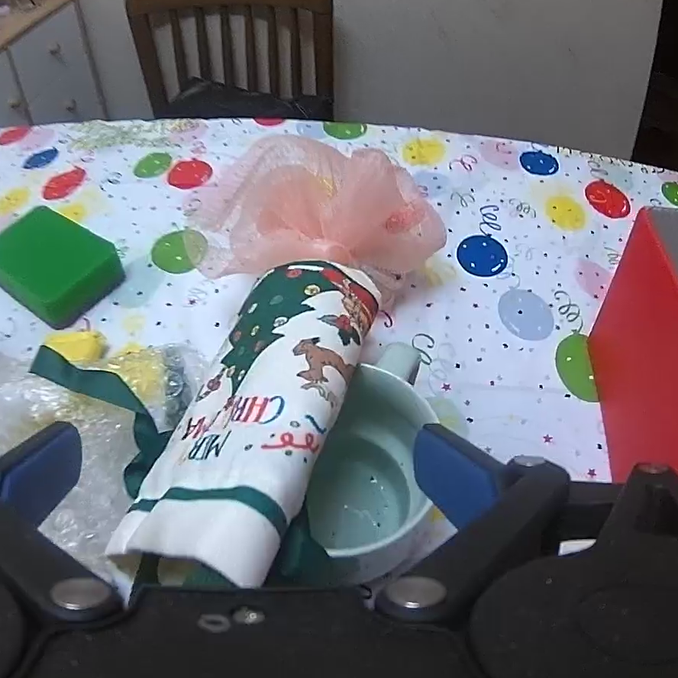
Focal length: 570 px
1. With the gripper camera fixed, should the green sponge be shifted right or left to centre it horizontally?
right
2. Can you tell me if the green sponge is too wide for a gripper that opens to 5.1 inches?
nope
